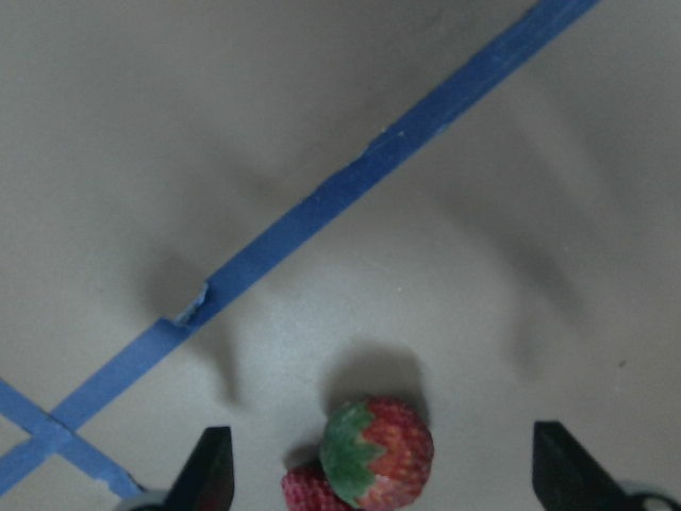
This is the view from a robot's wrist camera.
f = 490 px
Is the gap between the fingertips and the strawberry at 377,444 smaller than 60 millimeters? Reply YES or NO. YES
